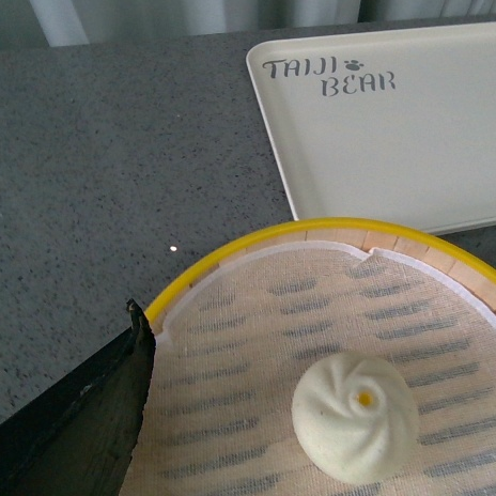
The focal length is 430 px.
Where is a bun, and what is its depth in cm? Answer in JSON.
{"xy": [355, 416], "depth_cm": 17.4}
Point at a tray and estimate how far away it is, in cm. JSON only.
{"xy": [430, 123], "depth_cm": 39.4}
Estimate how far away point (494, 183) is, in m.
0.345
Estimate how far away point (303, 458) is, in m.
0.195
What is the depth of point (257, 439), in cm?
19.8
